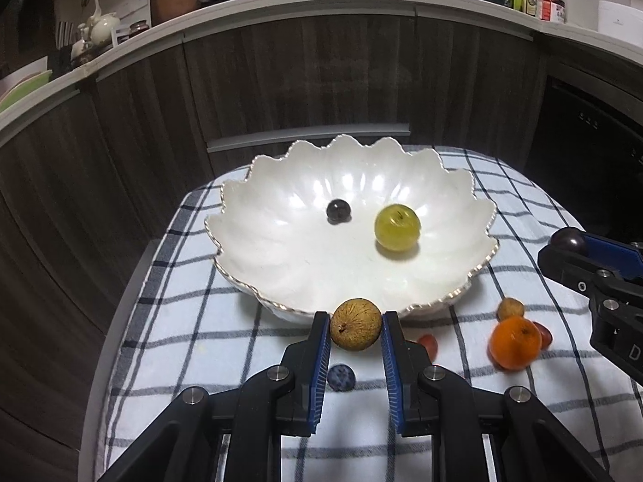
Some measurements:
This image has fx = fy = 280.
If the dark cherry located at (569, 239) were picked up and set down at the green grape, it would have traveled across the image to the left.
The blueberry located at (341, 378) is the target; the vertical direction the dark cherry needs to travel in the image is down.
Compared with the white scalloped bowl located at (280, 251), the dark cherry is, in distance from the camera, closer.
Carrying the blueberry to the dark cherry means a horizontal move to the right in the frame.
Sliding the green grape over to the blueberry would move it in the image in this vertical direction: down.
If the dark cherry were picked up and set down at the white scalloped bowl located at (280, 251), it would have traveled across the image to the left.
